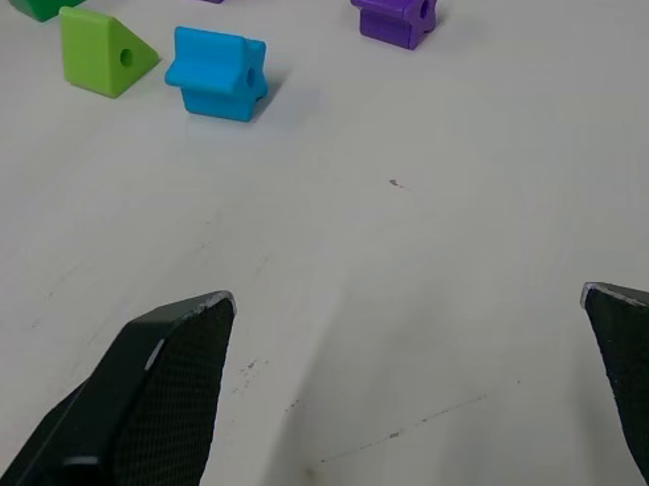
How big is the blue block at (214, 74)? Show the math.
Actual span: about 3.7 cm
Opposite edges: (170, 67), (265, 83)
Span in the image = sqrt((265 - 170)^2 + (83 - 67)^2) = 96 px
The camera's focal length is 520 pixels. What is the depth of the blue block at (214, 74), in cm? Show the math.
Distance from the camera = focal length * actual span / span in the image = 520 * 3.7 / 96 = 20.0 cm
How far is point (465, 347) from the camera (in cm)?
14.6
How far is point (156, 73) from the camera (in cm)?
23.6
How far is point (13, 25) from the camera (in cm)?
27.3
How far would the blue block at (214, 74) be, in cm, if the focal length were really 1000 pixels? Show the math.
Distance from the camera = focal length * actual span / span in the image = 1000 * 3.7 / 96 = 38.5 cm
